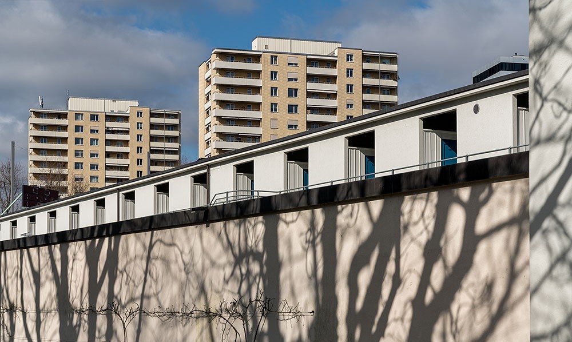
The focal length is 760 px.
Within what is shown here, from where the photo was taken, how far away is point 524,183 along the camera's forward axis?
862cm

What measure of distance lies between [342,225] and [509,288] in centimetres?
364

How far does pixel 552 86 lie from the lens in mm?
5844

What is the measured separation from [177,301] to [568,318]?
11.8 m

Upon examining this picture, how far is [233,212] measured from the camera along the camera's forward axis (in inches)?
576

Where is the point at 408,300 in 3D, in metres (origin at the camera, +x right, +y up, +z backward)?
(1.65, -1.75, -10.21)

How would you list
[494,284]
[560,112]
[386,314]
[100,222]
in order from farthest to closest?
1. [100,222]
2. [386,314]
3. [494,284]
4. [560,112]

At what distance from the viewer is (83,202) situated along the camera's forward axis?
3394cm

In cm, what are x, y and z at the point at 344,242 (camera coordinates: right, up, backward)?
(91, -110, -1173)

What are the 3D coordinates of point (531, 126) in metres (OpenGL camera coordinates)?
(1.97, 0.36, -6.06)

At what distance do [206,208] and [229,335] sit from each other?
2.67m

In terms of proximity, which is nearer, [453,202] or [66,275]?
[453,202]

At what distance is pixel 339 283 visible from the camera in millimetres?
11719

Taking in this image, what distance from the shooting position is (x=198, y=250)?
1572 cm

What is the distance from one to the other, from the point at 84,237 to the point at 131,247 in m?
2.70

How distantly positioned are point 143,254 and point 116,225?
148 cm

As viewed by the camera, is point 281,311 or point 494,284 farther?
point 281,311

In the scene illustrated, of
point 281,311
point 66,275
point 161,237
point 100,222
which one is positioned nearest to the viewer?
point 281,311

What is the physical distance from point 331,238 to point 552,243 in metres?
6.50

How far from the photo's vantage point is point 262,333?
1347 centimetres

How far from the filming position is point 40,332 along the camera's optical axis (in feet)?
75.4

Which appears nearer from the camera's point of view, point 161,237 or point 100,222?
point 161,237

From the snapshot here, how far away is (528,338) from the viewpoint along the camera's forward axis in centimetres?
822
